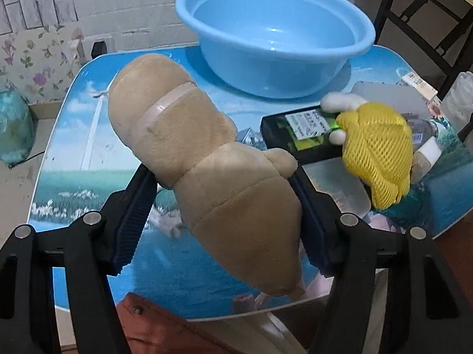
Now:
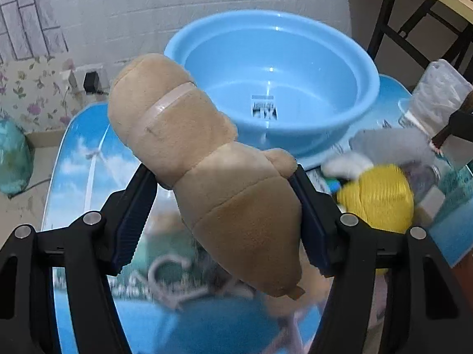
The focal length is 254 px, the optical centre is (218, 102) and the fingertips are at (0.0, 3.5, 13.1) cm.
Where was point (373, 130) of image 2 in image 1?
[370, 83]
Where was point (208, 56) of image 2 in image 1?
[215, 12]
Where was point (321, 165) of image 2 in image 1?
[320, 103]
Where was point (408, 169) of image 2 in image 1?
[406, 118]
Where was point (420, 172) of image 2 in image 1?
[418, 123]
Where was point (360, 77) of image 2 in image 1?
[357, 33]
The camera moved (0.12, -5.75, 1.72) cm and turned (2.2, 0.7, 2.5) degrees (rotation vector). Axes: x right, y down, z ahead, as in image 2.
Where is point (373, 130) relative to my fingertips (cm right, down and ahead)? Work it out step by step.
In image 1: (370, 83)
Lens distortion: too large to triangulate
Estimated depth ≈ 27.3 cm
Right of the camera ≈ 19.3 cm
Down from the camera ≈ 3.5 cm
From the fingertips = (right, down, depth) − fingertips = (19.3, 3.5, 27.3) − (0.0, 3.5, 13.1) = (19.3, 0.0, 14.2) cm
Between the fingers? no
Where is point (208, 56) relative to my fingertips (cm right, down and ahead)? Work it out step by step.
In image 1: (215, 12)
Lens distortion: too large to triangulate
Estimated depth ≈ 36.0 cm
Right of the camera = (x − centre x) × depth / focal length = (208 − 218) × 36.0 / 254 = -1.4 cm
Down from the camera = (y − centre y) × depth / focal length = (56 − 102) × 36.0 / 254 = -6.5 cm
From the fingertips = (right, down, depth) − fingertips = (-1.4, -6.5, 36.0) − (0.0, 3.5, 13.1) = (-1.4, -10.0, 22.9) cm
Between the fingers? no
